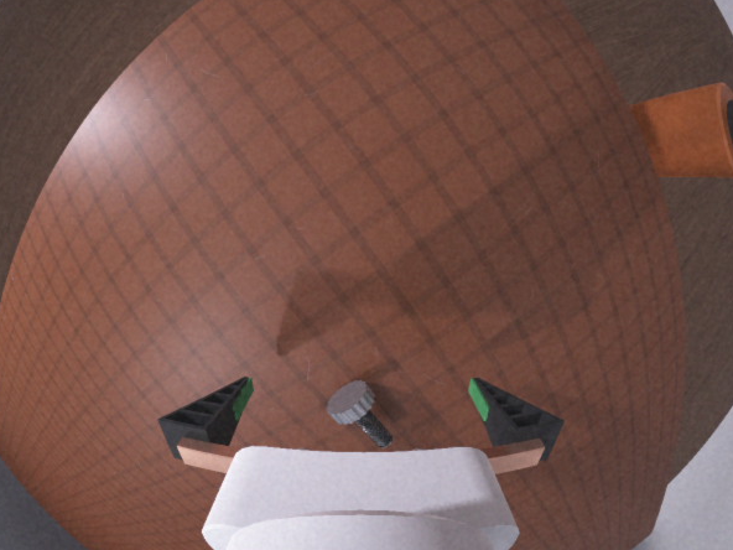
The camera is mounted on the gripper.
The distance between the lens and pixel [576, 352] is 15 centimeters.
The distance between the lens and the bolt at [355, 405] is 13 centimeters.
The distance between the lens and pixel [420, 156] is 13 centimeters.
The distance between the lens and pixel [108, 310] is 14 centimeters.
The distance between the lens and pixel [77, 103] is 84 centimeters.
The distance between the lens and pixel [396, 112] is 12 centimeters.
